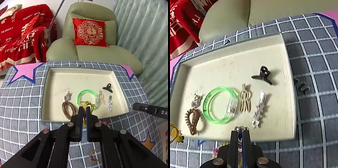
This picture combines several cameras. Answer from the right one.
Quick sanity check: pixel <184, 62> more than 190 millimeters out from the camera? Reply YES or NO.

YES

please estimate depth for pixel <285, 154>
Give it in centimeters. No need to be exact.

Pixel <285, 154> sits about 19 centimeters away.

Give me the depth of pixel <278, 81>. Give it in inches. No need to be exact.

10 inches, roughly.

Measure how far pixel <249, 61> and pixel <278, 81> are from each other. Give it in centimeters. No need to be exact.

Around 8 centimeters, point to point.

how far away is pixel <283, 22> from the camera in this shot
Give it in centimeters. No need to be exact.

Approximately 33 centimeters.

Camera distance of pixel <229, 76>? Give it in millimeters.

297 millimeters from the camera.

